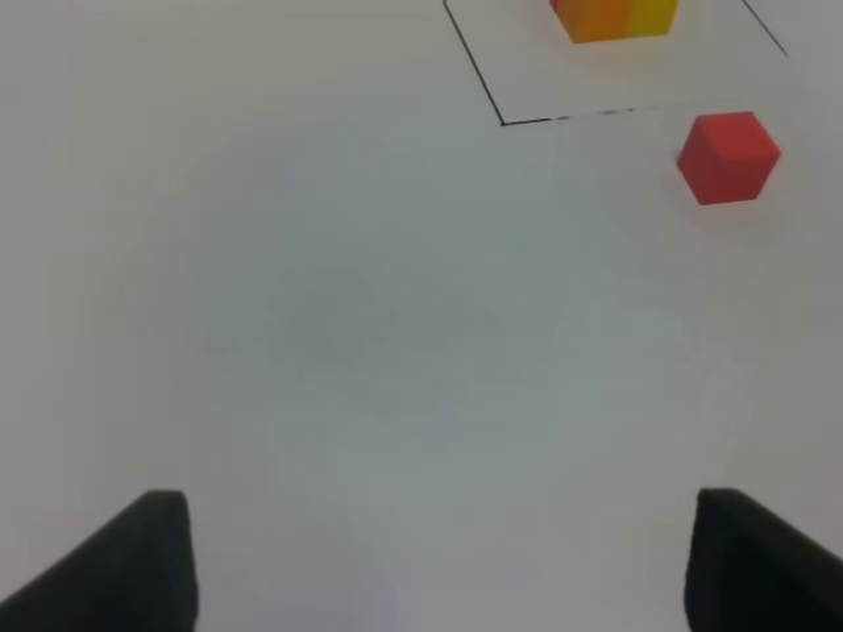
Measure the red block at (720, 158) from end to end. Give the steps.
True size ~ 6.3 cm
Edges: (677, 162), (781, 153)
Size in pixels = sqrt((781 - 677)**2 + (162 - 153)**2) = 104 px
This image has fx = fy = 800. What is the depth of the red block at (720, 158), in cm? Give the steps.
Depth = focal length * true size / size in pixels = 800 * 6.3 / 104 = 48.5 cm
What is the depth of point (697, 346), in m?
0.442
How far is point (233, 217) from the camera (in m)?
0.479
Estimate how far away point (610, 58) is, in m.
0.597
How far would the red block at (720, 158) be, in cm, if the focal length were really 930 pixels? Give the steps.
Depth = focal length * true size / size in pixels = 930 * 6.3 / 104 = 56.3 cm
